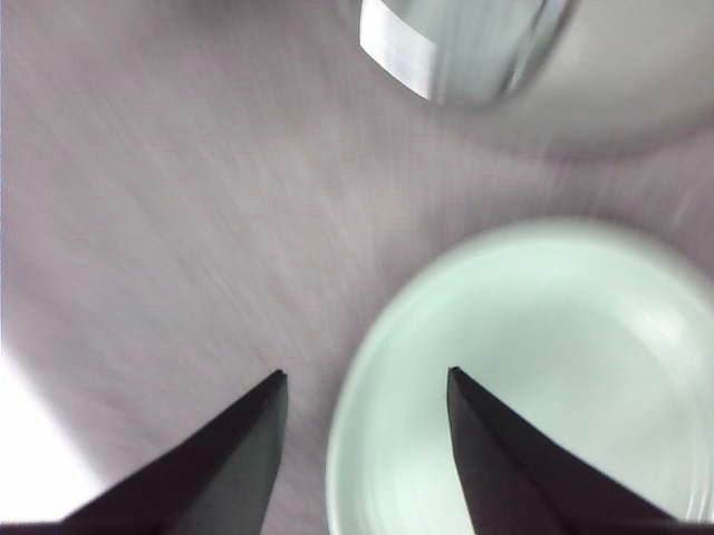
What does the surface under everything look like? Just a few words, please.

A blurry greyish-brown tabletop

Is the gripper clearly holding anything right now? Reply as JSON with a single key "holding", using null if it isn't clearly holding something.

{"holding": null}

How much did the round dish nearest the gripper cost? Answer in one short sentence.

I can't tell its price from a photo.

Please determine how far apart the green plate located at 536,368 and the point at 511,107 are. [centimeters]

12.0 cm.

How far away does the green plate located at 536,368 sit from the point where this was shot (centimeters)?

24.0 cm.

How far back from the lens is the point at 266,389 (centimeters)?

11.3 cm.

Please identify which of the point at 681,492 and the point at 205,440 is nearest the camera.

The point at 205,440.

